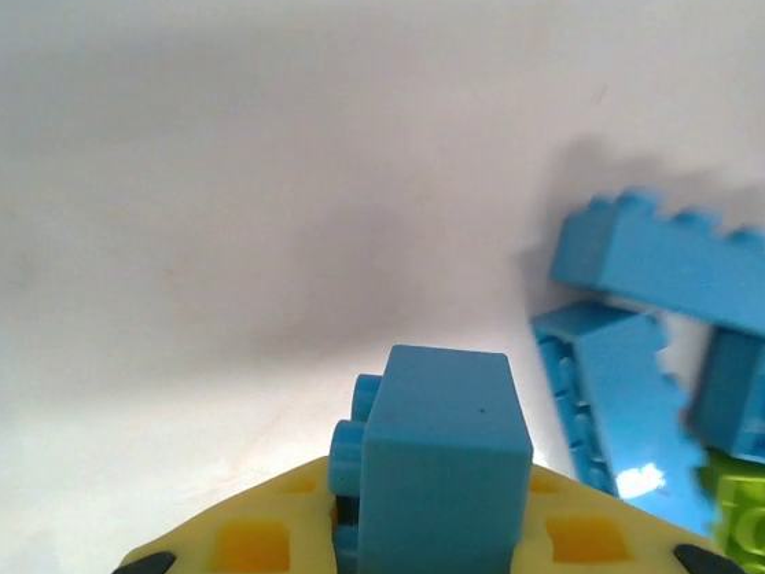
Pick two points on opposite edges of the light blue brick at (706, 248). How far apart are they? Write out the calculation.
Real size ≈ 2.5 cm
Edges: (689, 313), (716, 212)
Size in pixels = √((716 − 689)² + (313 − 212)²) = 105 px
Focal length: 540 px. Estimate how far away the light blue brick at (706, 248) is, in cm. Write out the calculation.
Depth = focal length × real size / size in pixels = 540 × 2.5 / 105 = 12.9 cm
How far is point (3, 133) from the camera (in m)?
0.130
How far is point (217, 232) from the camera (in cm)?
13.8
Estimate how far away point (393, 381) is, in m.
0.077
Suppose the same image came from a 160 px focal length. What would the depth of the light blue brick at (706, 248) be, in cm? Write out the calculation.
Depth = focal length × real size / size in pixels = 160 × 2.5 / 105 = 3.8 cm
